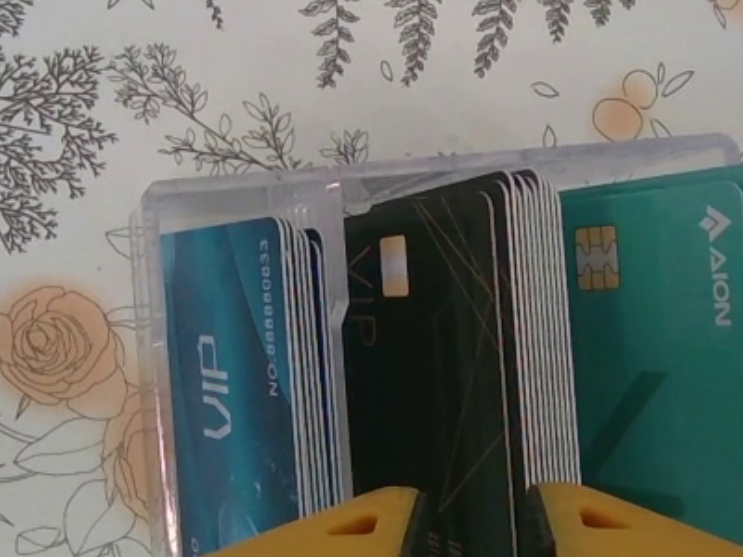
(1) How distant is the blue cards at (x=240, y=370) from the gripper fingertips? Report lengths in m. Reply in plain English.
Solution: From the end effector fingertips to the blue cards at (x=240, y=370) it is 0.06m.
(2) What offset, measured in the gripper's frame, separates the fingertips from the black cards at (x=444, y=370)? Report lengths in m. Reply in plain English.
Solution: For the jaws to reach the black cards at (x=444, y=370), they need to travel 0.01m to the left, 0.00m up and 0.03m forward.
